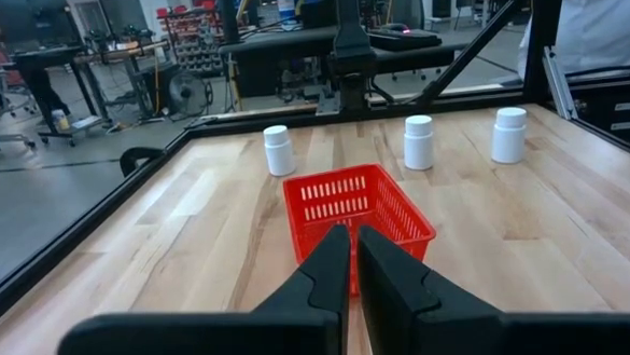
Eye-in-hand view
distance camera to the spot at pixel (x=81, y=96) (cm): 367.4
camera depth of the spot at pixel (x=74, y=224) (cm): 47.4
estimated depth of the spot at pixel (x=148, y=48) (cm): 342.7
far object the spot at pixel (x=40, y=212) vs the spot at pixel (x=65, y=250): spot at pixel (x=40, y=212)
